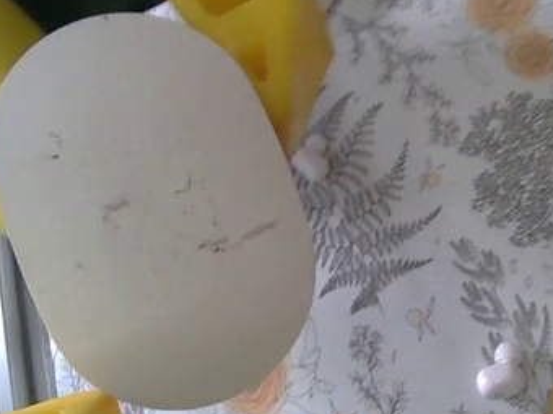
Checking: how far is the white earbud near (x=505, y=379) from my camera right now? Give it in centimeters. Maybe 28.2 cm.
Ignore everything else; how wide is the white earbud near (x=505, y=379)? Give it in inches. Probably around 0.8 in.
